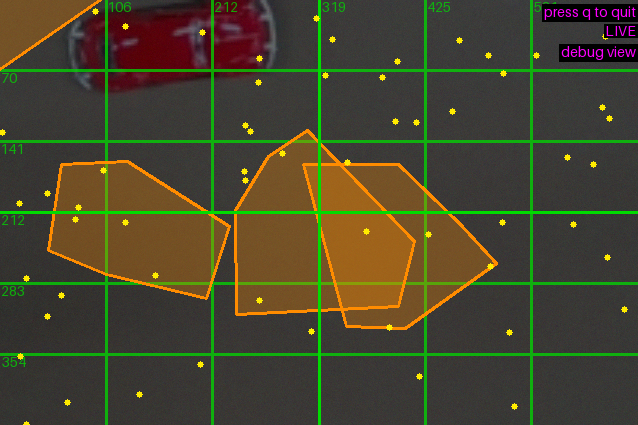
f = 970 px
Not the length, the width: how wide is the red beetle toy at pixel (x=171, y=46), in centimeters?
4.2 cm.
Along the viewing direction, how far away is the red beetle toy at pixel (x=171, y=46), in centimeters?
53.9 cm.
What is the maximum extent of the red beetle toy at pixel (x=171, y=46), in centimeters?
12.2 cm.
